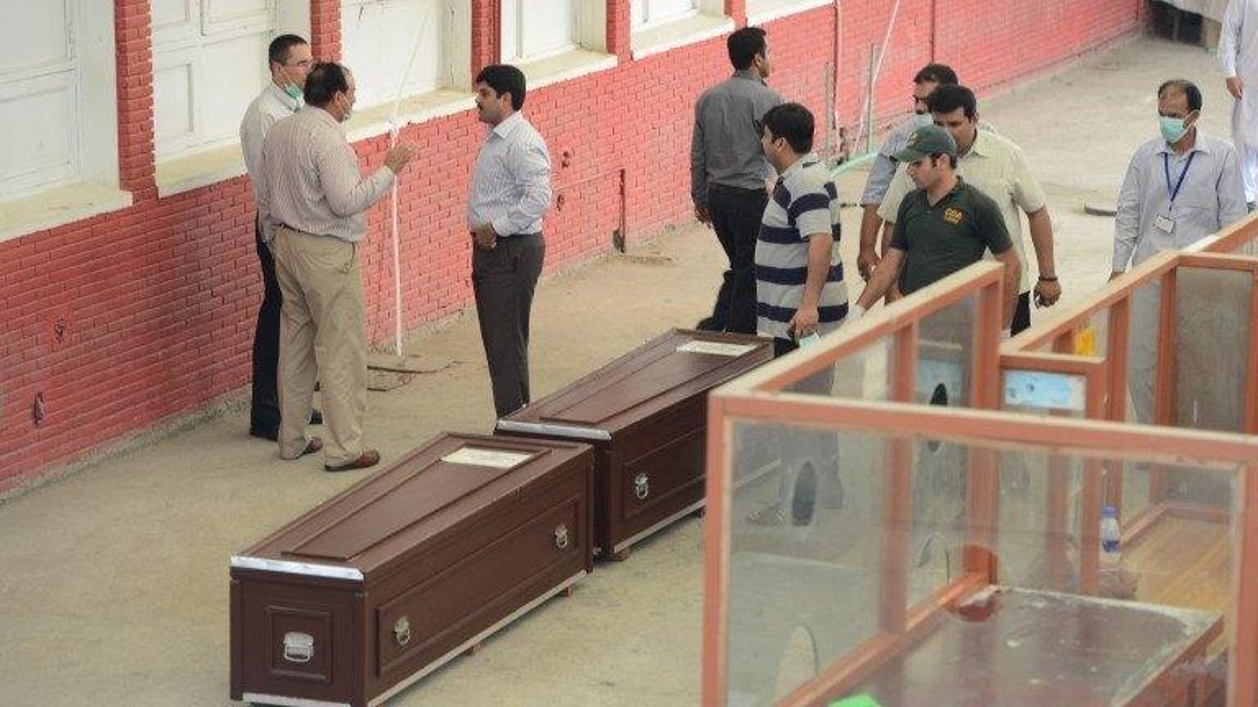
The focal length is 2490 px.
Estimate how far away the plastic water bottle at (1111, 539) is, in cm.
724.6
